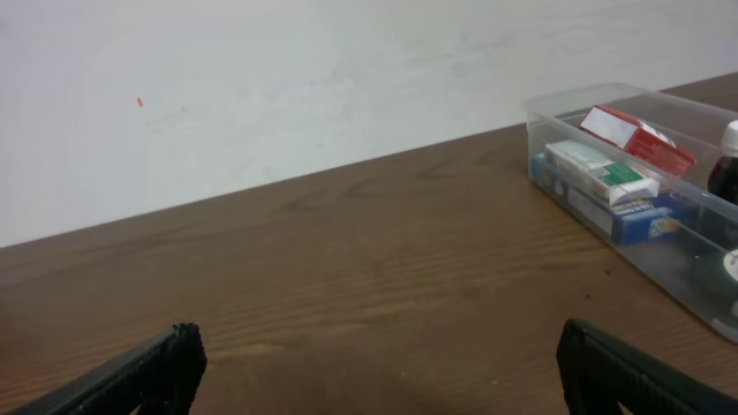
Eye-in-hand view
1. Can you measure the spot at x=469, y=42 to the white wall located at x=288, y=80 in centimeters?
About 28.2 cm.
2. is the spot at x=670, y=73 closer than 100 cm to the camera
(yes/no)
Yes.
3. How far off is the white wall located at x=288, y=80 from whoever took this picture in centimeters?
About 55.3 cm.
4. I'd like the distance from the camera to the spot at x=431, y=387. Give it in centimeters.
About 26.5 cm.
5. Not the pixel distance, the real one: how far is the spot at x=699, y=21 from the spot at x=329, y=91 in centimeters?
About 63.3 cm.
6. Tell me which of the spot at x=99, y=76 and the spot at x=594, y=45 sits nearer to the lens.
The spot at x=99, y=76.
